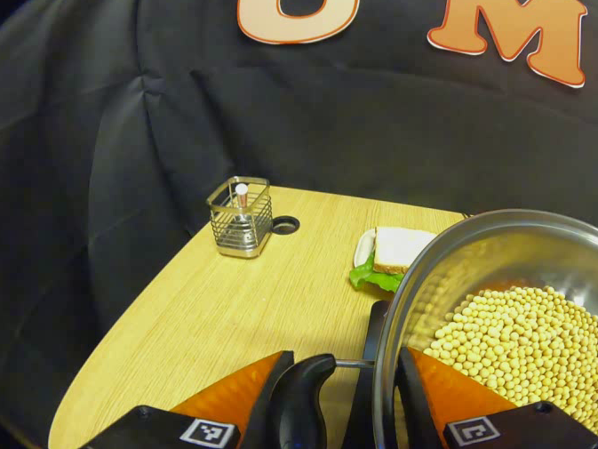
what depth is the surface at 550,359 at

11.7 centimeters

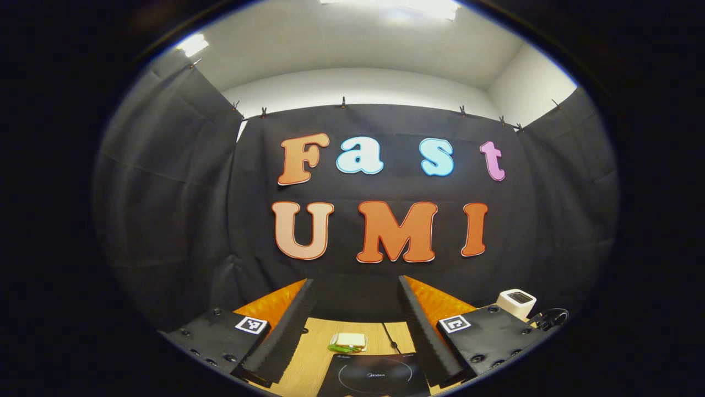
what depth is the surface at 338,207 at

75.1 centimeters

